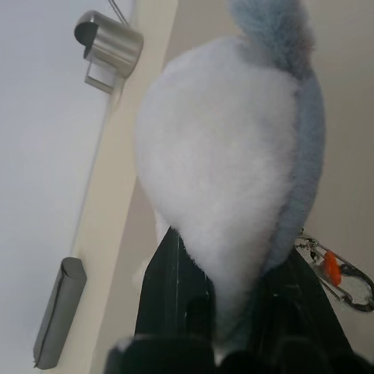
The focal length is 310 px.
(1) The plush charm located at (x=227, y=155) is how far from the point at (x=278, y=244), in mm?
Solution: Approx. 21mm.
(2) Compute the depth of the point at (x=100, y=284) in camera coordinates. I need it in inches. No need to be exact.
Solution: Approx. 18in.
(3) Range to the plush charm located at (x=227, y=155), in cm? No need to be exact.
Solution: Approx. 6cm.
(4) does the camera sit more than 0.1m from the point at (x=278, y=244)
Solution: No.
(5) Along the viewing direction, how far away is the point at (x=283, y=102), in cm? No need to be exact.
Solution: Approx. 6cm.
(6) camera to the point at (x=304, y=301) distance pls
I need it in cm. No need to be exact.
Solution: Approx. 6cm.
